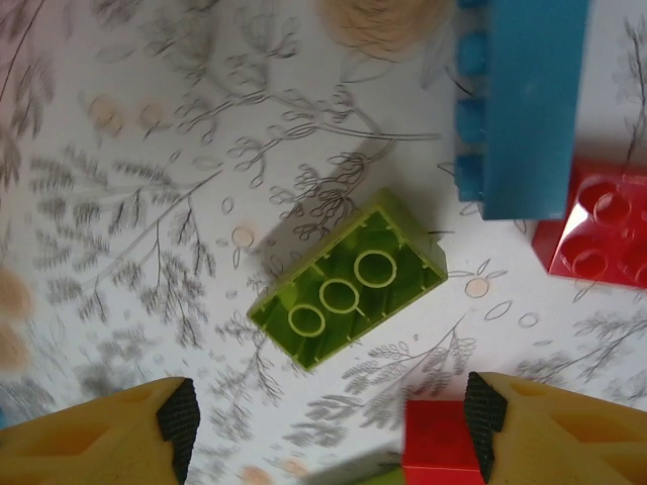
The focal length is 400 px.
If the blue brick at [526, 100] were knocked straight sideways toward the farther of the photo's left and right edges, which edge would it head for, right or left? left
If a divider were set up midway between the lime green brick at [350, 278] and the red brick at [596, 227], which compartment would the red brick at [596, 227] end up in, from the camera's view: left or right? right
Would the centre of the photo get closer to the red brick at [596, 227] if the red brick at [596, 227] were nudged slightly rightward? no
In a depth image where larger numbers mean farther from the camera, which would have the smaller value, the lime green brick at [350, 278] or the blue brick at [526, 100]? the blue brick
